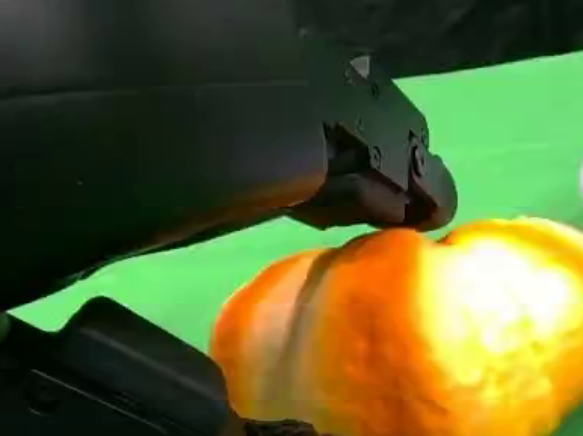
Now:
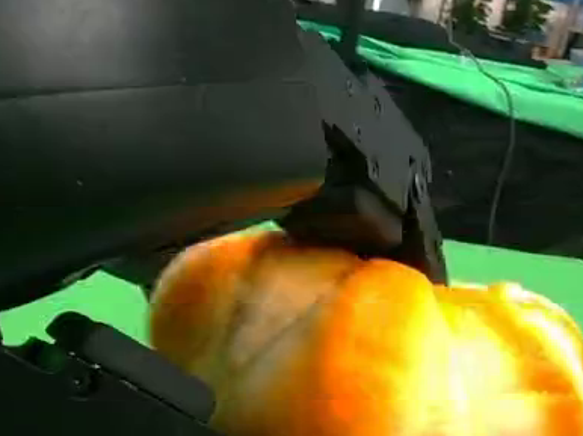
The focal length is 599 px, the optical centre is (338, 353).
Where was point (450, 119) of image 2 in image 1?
out of view
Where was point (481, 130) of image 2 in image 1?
out of view
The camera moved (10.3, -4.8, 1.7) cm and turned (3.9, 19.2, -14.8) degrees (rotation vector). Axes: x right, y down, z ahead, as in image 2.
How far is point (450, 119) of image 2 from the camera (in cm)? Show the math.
In image 1: out of view, so can't triangulate
Depth ~ 80.2 cm
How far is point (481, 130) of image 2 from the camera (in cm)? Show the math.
In image 1: out of view, so can't triangulate
Depth ~ 79.9 cm
